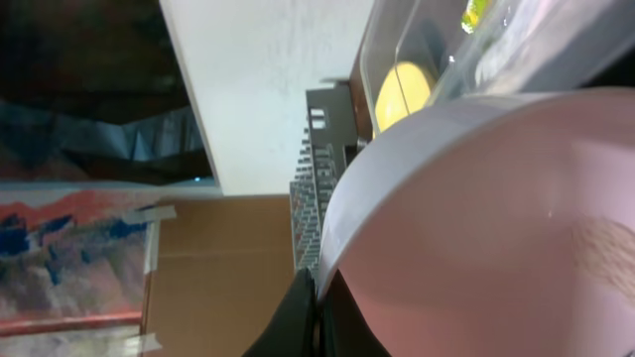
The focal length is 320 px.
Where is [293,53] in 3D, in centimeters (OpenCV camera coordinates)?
(-4.4, -25.3, 65.5)

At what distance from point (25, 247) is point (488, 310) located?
1.479 metres

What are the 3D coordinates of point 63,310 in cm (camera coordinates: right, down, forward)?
(-83.5, 44.5, 105.8)

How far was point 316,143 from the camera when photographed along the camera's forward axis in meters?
0.658

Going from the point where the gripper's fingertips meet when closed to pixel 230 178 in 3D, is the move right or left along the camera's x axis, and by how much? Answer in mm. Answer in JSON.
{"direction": "left", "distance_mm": 298}

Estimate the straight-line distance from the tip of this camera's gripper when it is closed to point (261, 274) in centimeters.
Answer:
113.7

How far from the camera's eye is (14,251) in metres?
1.107

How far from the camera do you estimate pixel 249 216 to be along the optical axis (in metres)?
1.254

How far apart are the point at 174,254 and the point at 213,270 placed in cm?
15.7

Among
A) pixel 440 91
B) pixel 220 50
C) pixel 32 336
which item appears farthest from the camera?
pixel 32 336

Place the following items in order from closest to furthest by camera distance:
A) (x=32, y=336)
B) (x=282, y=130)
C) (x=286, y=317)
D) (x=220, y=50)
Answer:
(x=286, y=317) → (x=220, y=50) → (x=282, y=130) → (x=32, y=336)

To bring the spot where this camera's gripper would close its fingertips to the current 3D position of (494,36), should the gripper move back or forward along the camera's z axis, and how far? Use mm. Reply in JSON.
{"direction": "forward", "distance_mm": 150}

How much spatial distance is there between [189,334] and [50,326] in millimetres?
444

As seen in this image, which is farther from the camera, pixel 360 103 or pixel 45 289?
pixel 45 289

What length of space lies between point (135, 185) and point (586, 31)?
137.2 cm

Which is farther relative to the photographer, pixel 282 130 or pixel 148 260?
pixel 148 260

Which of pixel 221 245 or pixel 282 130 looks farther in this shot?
pixel 221 245

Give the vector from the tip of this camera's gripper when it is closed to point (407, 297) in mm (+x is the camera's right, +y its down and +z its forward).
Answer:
(39, 15, 38)

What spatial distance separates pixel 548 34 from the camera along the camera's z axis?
204 mm

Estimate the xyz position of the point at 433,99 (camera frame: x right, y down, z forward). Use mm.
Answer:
(126, -82, 342)

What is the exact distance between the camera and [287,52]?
0.652 m

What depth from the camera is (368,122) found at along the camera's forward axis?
609 mm

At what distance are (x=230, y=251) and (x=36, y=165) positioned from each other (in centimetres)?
74.7

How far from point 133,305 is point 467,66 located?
121.9cm

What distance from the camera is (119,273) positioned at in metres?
1.122

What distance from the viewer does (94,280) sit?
1106mm

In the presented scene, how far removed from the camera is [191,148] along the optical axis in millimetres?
1171
